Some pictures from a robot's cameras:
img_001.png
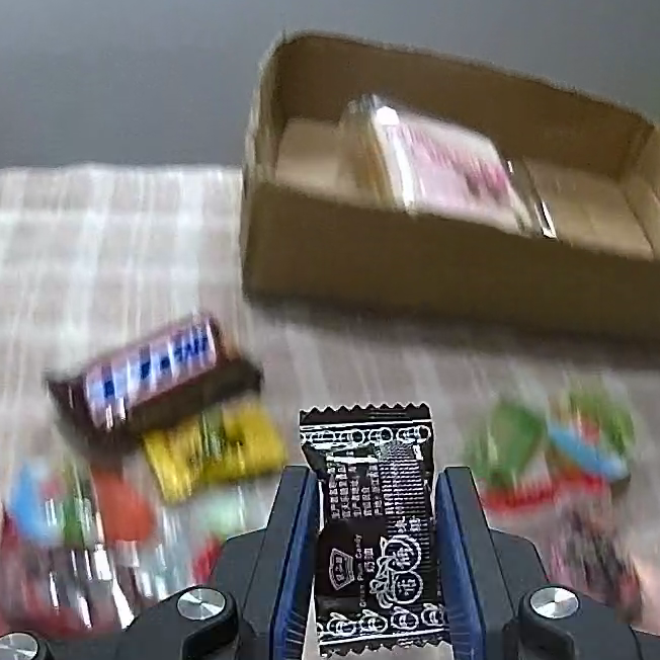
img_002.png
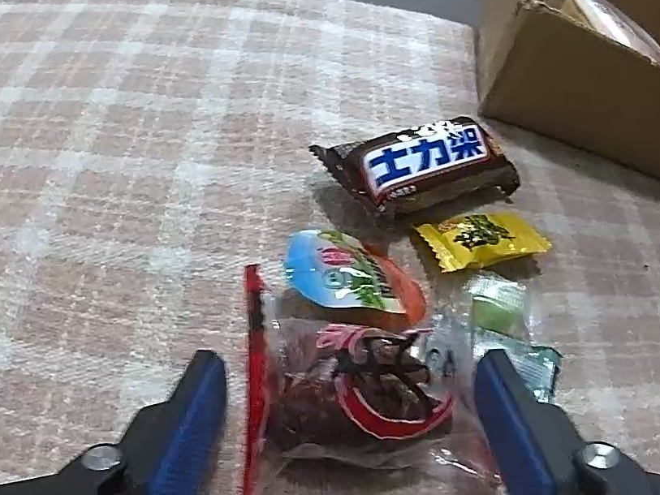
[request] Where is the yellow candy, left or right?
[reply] right
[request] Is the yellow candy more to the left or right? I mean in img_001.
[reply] left
